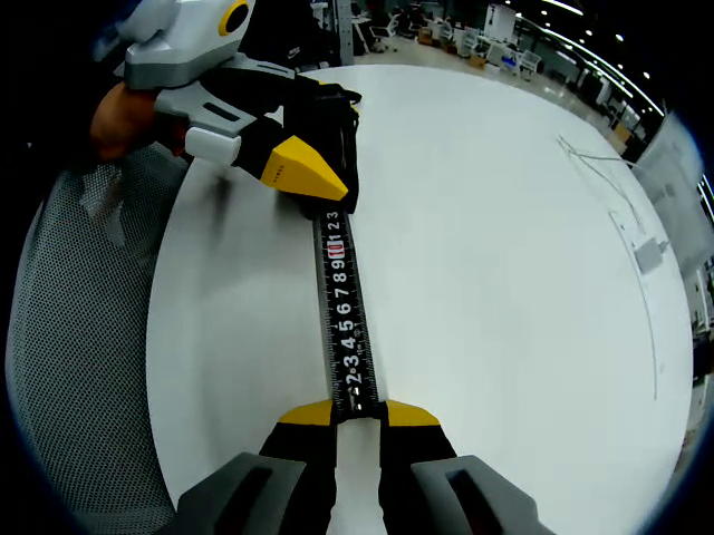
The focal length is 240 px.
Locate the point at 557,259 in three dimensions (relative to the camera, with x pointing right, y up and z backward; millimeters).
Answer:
(170, 21, -150)

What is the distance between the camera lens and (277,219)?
6.80 inches

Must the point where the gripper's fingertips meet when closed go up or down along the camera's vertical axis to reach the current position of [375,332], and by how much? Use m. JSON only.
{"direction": "up", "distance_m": 0.033}

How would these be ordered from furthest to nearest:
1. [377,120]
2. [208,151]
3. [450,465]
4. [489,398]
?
1. [377,120]
2. [489,398]
3. [208,151]
4. [450,465]

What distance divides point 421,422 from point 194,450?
159mm

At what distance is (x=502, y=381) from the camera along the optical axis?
12.2cm

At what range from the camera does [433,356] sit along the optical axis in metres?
0.131

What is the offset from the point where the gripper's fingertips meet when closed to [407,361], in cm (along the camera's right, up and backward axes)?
(2.4, 1.6, -0.5)

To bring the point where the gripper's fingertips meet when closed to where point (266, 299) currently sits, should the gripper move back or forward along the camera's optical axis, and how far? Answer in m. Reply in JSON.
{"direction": "forward", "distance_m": 0.023}

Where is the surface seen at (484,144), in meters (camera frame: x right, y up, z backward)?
(0.137, 0.152, -0.198)

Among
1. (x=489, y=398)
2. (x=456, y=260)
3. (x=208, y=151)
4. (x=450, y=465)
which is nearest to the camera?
(x=450, y=465)

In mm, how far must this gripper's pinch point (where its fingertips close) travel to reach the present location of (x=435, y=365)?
44

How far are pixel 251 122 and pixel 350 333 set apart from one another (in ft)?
0.436

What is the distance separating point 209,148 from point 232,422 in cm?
16.7

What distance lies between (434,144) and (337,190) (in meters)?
0.138

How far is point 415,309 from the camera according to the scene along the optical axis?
0.466 feet

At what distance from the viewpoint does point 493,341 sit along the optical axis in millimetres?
132

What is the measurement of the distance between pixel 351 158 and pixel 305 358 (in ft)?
0.427

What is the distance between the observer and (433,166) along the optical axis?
18.4 cm

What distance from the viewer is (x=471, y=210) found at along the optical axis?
0.547 ft

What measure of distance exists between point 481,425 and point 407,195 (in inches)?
6.82

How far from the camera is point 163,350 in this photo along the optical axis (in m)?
0.133

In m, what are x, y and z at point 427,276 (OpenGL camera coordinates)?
(0.045, 0.004, -0.149)

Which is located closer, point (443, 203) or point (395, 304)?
point (395, 304)

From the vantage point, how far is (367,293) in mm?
148

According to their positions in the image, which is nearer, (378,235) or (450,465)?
(450,465)

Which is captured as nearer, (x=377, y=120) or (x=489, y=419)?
(x=489, y=419)
